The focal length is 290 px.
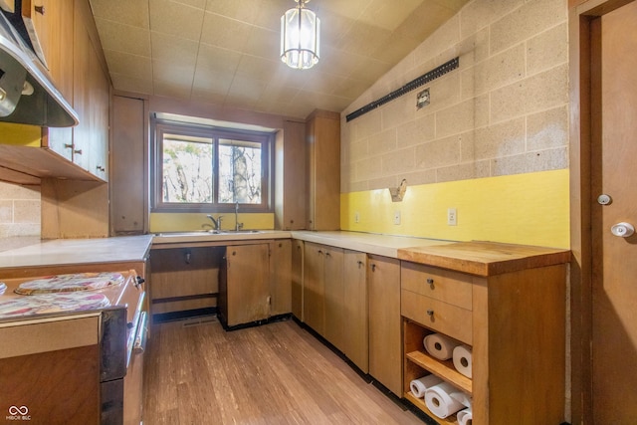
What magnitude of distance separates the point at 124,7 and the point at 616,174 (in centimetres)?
282

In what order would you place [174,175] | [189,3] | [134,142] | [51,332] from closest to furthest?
[51,332] → [189,3] → [134,142] → [174,175]

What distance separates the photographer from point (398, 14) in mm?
1970

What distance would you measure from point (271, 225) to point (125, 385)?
2824mm

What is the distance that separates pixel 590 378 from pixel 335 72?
2616 mm

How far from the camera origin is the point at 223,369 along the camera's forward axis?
2.05 m

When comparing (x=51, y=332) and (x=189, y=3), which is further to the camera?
(x=189, y=3)

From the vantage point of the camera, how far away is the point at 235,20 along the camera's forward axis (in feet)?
6.35

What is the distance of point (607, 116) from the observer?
4.52 feet

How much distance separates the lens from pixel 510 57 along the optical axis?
1.68m

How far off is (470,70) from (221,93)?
213 centimetres

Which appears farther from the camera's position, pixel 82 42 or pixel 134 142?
pixel 134 142

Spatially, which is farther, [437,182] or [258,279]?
[258,279]

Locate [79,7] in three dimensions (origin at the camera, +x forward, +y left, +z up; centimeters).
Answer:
(155, 128, 109)

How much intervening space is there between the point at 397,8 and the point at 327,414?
252 cm

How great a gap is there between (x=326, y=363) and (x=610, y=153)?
2057 mm

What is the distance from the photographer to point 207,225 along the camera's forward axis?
325 centimetres

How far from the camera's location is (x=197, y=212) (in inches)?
127

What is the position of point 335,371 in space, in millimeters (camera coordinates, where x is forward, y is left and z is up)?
(2027, -121, -1110)

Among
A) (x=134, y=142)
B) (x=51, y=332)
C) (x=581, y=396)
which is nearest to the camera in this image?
(x=51, y=332)

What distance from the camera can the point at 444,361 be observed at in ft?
4.99

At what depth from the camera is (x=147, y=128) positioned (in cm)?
275

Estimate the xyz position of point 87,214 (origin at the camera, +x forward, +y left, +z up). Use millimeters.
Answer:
(2342, 1863, -16)
